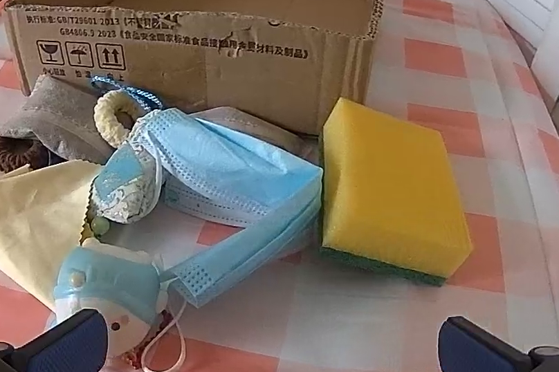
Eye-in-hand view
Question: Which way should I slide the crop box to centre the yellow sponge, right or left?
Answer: right

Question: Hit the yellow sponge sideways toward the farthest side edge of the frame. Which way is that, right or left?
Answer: left

